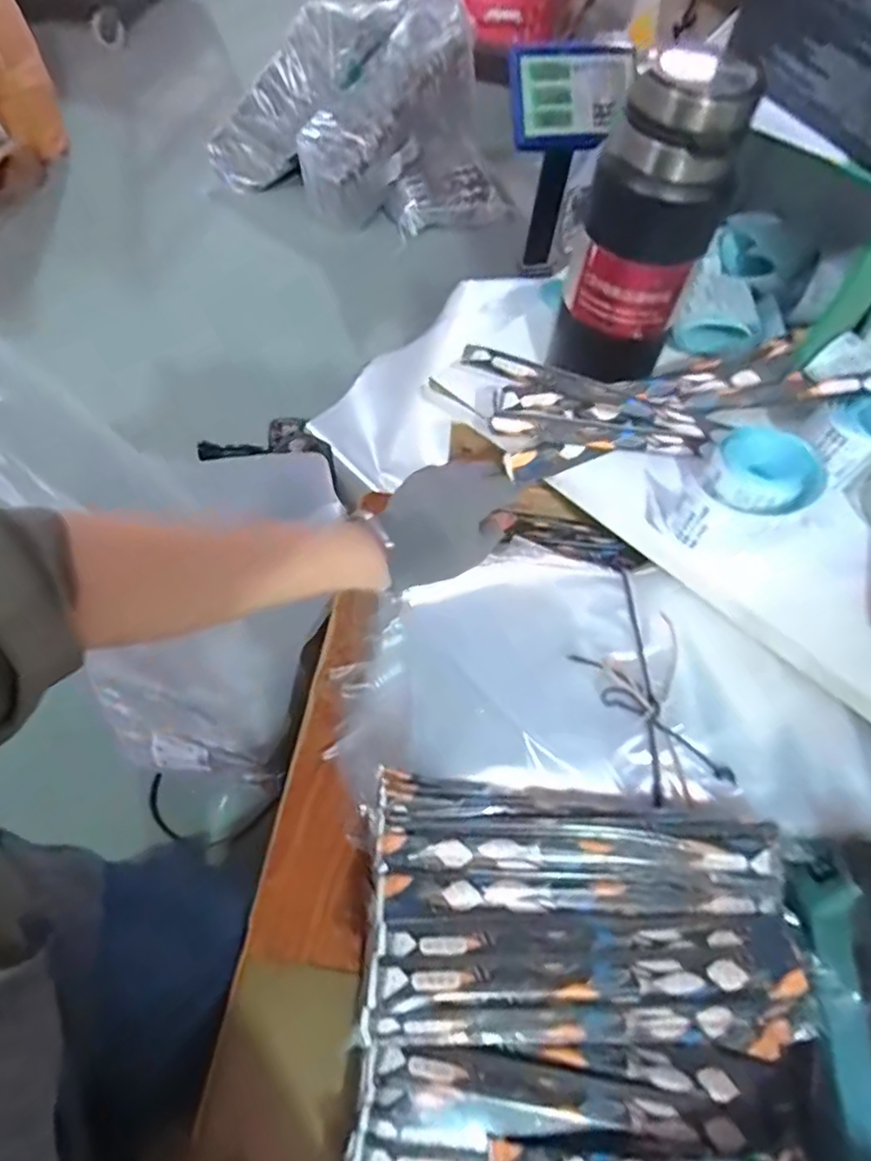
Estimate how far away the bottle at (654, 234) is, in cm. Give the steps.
Edges: (707, 46), (595, 380)
Actual span ≈ 22.4 cm
Span in the image = √((707 - 595)² + (380 - 46)²) = 352 px
Focal length ≈ 640 px
Depth = focal length × actual span / span in the image = 640 × 22.4 / 352 = 40.7 cm
